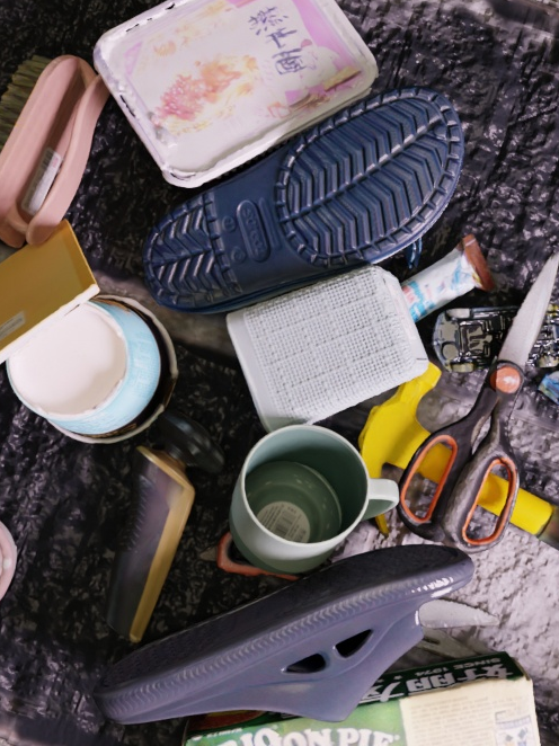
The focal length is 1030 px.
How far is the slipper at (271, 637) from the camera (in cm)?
69.6
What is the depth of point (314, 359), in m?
0.677
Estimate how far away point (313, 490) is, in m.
0.668
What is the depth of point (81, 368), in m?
0.656
